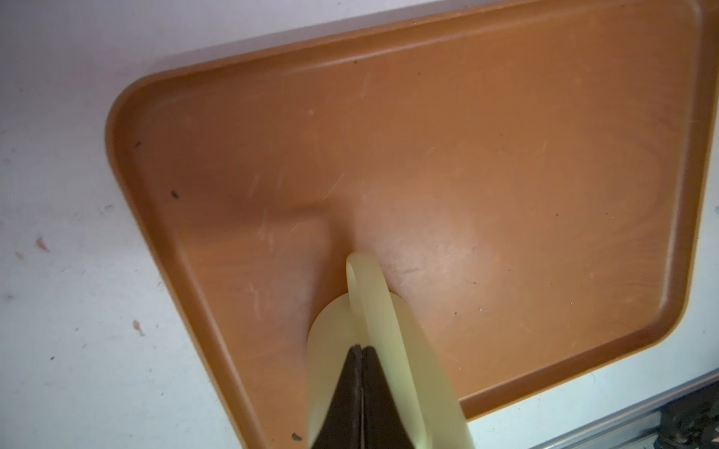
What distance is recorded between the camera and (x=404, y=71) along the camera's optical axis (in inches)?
5.64

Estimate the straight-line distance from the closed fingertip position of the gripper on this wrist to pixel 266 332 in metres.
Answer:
0.10

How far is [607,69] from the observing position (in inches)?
6.52

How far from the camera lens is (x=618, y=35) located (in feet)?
0.53

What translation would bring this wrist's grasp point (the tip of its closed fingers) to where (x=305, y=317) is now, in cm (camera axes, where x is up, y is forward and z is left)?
(-1.0, 7.3, 3.7)

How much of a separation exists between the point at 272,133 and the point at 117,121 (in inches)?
2.79

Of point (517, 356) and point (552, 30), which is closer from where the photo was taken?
point (552, 30)

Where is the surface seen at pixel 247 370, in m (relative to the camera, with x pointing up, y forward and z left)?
(-0.096, 0.171, 0.077)

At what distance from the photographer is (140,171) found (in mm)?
132

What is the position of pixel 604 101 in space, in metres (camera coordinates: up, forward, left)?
(0.076, 0.171, -0.166)

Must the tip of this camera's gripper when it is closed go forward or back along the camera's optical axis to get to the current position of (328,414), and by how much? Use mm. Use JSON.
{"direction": "back", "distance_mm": 31}

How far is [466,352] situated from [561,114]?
175mm

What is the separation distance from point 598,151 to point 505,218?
0.264 feet

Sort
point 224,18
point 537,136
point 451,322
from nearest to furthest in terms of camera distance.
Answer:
point 224,18, point 537,136, point 451,322

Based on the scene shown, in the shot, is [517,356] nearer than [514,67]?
No

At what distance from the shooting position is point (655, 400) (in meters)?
0.27

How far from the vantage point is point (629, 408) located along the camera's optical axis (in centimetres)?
26.3

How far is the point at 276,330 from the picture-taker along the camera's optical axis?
0.549 feet

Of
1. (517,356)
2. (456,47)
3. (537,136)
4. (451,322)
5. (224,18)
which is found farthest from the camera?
(517,356)

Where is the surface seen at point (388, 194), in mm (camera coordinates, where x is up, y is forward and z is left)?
(16, 159, -17)

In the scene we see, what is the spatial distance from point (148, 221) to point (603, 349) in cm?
36.2

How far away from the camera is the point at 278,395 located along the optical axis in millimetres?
180

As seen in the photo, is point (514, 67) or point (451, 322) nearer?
point (514, 67)

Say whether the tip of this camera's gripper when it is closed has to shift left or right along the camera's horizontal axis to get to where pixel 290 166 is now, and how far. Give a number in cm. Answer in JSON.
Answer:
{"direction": "left", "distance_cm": 4.1}

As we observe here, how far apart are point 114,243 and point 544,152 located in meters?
0.27

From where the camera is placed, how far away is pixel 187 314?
150 mm

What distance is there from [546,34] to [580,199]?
0.11 m
